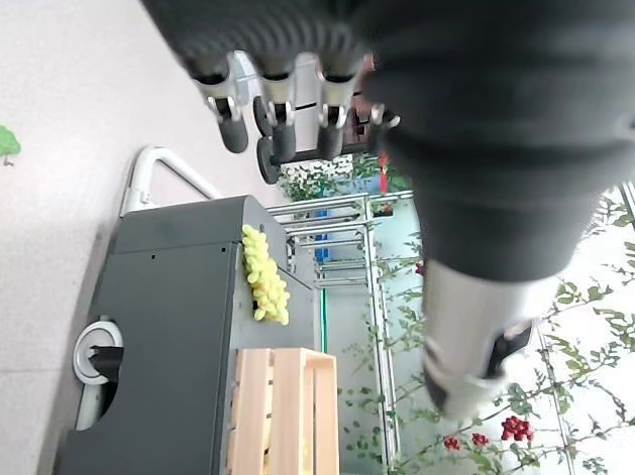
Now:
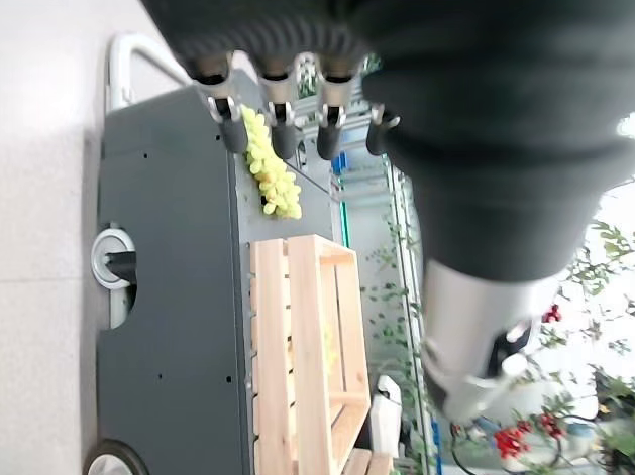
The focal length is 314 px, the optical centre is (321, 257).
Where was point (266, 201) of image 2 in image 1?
[257, 306]
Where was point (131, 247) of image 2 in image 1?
[119, 342]
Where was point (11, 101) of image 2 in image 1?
[39, 200]
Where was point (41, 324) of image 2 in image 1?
[10, 419]
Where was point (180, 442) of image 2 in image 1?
out of view
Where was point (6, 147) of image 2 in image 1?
[24, 240]
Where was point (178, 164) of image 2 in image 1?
[182, 268]
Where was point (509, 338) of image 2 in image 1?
on the gripper
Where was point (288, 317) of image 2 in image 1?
[267, 428]
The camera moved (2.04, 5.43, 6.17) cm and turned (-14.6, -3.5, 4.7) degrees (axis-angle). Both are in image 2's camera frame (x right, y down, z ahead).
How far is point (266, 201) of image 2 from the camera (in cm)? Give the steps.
Same point in image 1: (257, 306)
Lens distortion: small
Without the rotation = (257, 306) rotated by (14.6, 3.5, -4.7) degrees = (278, 230)
Parallax in y = 230 - 201 = 29 px
Pixels from centre = 230 - 257 = -27 px
Depth = (focal length · move down - pixels from centre · move ahead) / parallax = (314 · 5.43 - (-27) · 6.17) / 29 = (1705.02 - (-166.59)) / 29 = 1871.61 / 29 = 64.5 cm
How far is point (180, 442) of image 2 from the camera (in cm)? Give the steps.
Same point in image 1: out of view, so can't triangulate
Depth ≈ 57.2 cm
